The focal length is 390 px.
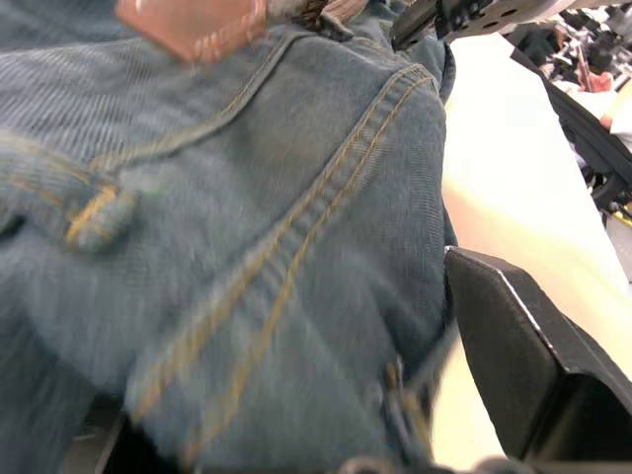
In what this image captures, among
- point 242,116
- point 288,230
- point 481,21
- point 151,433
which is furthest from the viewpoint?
point 481,21

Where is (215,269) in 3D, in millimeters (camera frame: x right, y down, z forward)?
(-20, 6, 77)

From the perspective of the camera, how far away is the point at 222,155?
11.2cm

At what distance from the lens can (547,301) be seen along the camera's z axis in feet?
0.236

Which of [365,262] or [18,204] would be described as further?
[365,262]

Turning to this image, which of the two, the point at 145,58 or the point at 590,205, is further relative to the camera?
the point at 590,205

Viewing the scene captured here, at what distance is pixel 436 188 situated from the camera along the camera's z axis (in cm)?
13.1

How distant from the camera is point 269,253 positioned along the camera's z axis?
0.303 ft

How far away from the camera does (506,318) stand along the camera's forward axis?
0.235 feet

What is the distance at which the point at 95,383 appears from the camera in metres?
0.067

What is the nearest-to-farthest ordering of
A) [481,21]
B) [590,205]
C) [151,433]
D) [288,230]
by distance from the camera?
1. [151,433]
2. [288,230]
3. [481,21]
4. [590,205]

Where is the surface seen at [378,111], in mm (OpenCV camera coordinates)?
(22, -44, 135)

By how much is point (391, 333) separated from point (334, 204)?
1.56 inches

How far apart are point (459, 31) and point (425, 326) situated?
141 mm

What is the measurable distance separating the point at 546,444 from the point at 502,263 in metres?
0.039

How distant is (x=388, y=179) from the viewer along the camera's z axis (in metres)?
0.122

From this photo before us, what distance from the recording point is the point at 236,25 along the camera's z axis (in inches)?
4.62

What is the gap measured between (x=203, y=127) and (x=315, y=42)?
78 millimetres

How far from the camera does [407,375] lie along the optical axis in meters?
0.097

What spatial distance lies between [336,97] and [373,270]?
0.234 ft

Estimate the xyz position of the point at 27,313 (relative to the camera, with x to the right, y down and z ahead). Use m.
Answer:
(-0.051, 0.014, 0.068)

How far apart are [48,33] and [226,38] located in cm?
6.2

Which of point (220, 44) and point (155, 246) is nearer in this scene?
point (155, 246)
